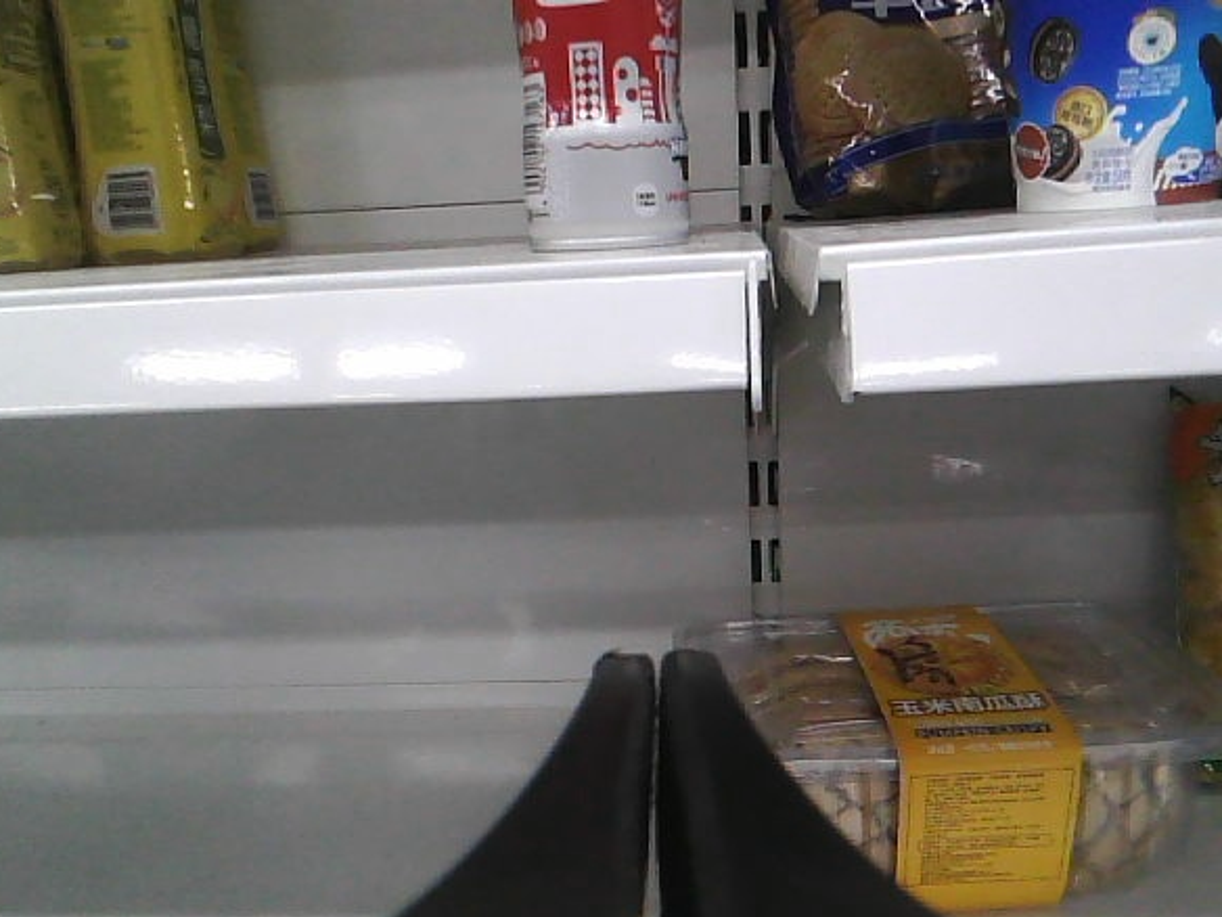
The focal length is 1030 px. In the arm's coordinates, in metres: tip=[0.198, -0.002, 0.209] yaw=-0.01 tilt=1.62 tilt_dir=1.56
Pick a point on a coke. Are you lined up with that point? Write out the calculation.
Coke: at (601, 126)
Spot straight below the gripper: below the image
Offset right in the image ≈ -0.011 m
Offset up in the image ≈ 0.223 m
Image right, in the arm's axes = (cos(yaw), sin(yaw)) = (cos(-0.01), sin(-0.01)) = (1.000, -0.010)
Image up, in the arm's axes = (-sin(yaw), cos(yaw)) = (0.010, 1.000)
Move = offset right × image right + offset up × image up = -0.011 × (1.000, -0.010) + 0.223 × (0.010, 1.000) = (-0.009, 0.223) m
New position = tip + move = (0.198, -0.002) + (-0.009, 0.223) = (0.189, 0.221) m
Distance to move = √((-0.009)² + 0.223²) = 0.223 m
Lined up (within 0.02 m)? 0.223 ≥ 0.02, so no
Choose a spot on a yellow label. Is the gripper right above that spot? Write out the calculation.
Yellow label: at (969, 735)
Spot straight below the gripper: below the image
Offset right in the image ≈ 0.122 m
Offset up in the image ≈ 0.266 m
Image right, in the arm's axes = (cos(yaw), sin(yaw)) = (cos(-0.01), sin(-0.01)) = (1.000, -0.010)
Image up, in the arm's axes = (-sin(yaw), cos(yaw)) = (0.010, 1.000)
Move = offset right × image right + offset up × image up = 0.122 × (1.000, -0.010) + 0.266 × (0.010, 1.000) = (0.125, 0.265) m
New position = tip + move = (0.198, -0.002) + (0.125, 0.265) = (0.323, 0.263) m
Distance to move = √(0.125² + 0.265²) = 0.293 m
Lined up (within 0.02 m)? 0.293 ≥ 0.02, so no
